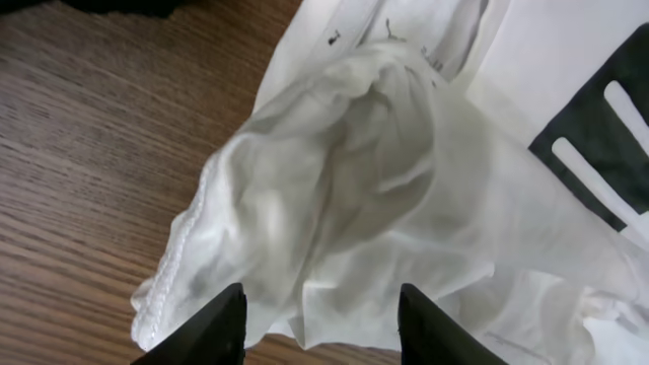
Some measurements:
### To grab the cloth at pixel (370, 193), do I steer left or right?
right

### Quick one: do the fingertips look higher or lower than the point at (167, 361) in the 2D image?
higher

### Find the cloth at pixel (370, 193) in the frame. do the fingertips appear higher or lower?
lower

